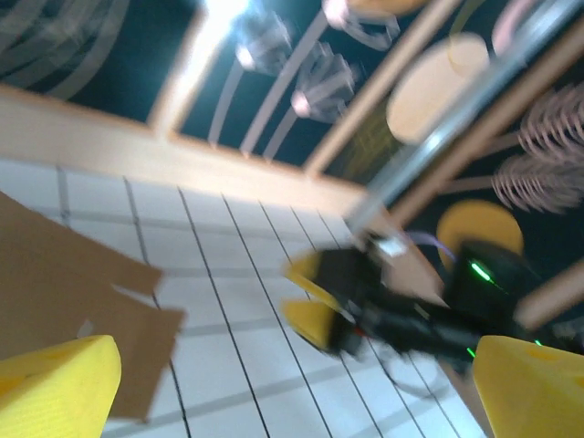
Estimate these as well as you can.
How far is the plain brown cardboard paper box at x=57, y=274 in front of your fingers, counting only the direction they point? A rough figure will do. 29 centimeters
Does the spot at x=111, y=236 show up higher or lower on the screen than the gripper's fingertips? higher
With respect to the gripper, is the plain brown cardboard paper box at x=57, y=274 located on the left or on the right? left
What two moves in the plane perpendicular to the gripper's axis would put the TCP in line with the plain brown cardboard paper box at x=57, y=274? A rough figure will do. left: 29 centimeters, then down: 18 centimeters
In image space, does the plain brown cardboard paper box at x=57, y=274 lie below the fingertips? no
